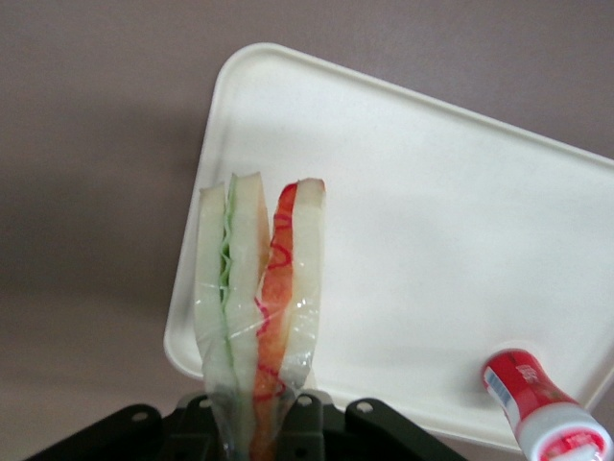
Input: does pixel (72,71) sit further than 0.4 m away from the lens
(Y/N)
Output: N
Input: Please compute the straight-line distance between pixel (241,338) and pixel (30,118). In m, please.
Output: 0.251 m
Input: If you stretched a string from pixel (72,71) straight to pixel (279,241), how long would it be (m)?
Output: 0.224 m
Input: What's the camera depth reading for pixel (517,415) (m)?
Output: 0.270 m
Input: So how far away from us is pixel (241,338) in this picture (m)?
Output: 0.113 m
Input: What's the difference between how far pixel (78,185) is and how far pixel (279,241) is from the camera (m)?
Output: 0.151 m
